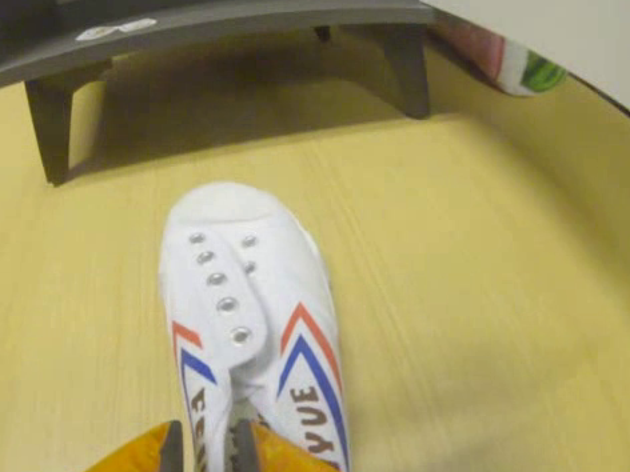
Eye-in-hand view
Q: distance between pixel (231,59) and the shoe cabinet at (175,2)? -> The distance is about 19.5 cm.
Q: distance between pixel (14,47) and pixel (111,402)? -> The distance is about 32.4 cm.
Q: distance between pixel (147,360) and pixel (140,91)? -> The distance is about 36.5 cm.
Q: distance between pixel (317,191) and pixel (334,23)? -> The distance is about 14.6 cm.
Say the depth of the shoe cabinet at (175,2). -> 31.7 cm, roughly.
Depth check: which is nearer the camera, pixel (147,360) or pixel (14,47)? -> I'd say pixel (147,360).
